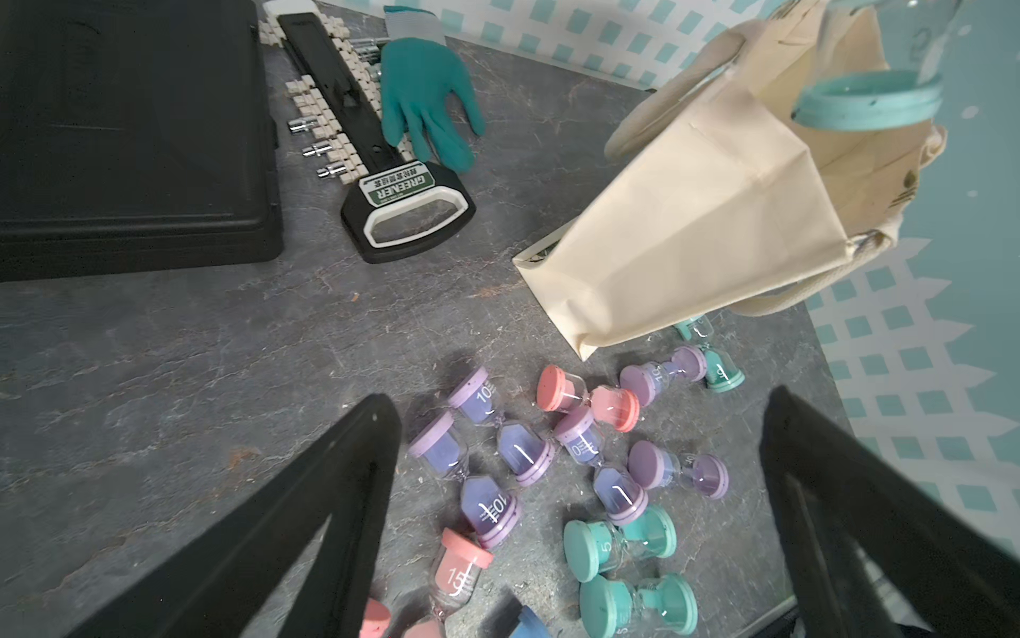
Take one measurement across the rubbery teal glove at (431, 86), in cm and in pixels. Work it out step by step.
Physical size: about 10.0 cm
Edge pixels: (381, 86), (473, 86)
Apparent size = 473 - 381 = 92 px
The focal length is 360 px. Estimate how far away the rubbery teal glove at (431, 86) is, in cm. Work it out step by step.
Distance = focal length * physical size / apparent size = 360 * 10.0 / 92 = 39.1 cm
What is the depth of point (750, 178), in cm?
20.7
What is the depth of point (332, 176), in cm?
33.7
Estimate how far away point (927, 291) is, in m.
0.523
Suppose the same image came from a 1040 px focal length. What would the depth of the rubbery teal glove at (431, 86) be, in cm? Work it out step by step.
Distance = focal length * physical size / apparent size = 1040 * 10.0 / 92 = 113.0 cm
